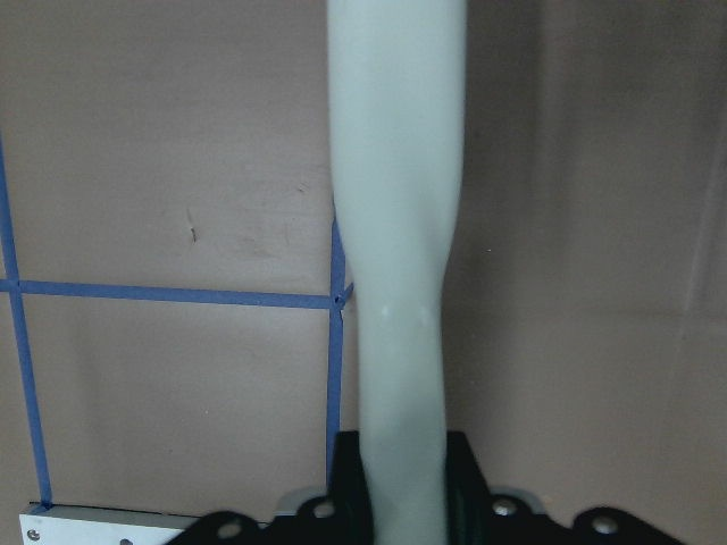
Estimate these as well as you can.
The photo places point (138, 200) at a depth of thirty-seven centimetres.
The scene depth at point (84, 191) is thirty-seven centimetres.
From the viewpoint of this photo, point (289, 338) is thirty-eight centimetres away.
